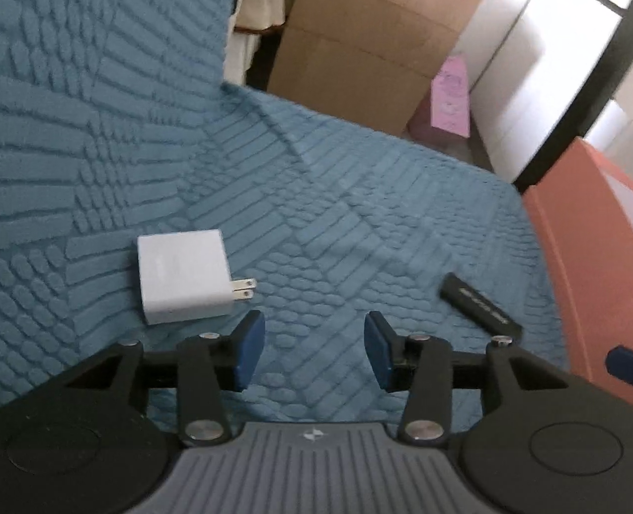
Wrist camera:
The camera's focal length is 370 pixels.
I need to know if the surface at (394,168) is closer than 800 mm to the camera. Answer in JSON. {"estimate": true}
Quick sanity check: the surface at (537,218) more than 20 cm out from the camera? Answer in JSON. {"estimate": true}
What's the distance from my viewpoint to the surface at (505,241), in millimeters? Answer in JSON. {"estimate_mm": 347}
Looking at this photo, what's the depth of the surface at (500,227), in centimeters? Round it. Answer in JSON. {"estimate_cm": 36}
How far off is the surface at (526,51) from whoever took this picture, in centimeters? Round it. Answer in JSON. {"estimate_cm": 96}
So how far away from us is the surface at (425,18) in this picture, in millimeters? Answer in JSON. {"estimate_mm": 720}
